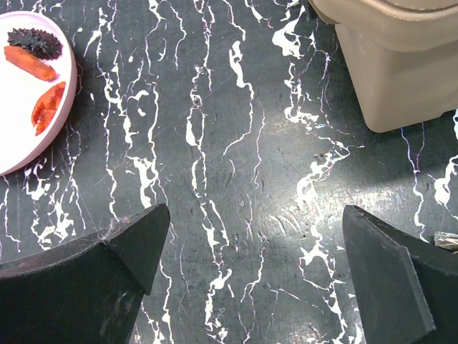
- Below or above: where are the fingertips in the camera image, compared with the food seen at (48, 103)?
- In the camera image, the fingertips are below the food seen at (48, 103).
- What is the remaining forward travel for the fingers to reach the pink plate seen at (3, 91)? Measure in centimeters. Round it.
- Looking down the gripper's axis, the fingertips are behind the pink plate seen at (3, 91) by 23 centimeters.
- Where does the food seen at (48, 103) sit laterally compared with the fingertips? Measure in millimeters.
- The sideways correction needed to align the end effector with the food seen at (48, 103) is 223 millimeters left.
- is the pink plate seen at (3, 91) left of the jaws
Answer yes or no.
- yes
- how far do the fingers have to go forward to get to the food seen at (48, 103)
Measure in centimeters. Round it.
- The approach-axis offset between the TCP and the food seen at (48, 103) is 19 centimeters.
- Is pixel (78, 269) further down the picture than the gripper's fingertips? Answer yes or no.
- Yes.
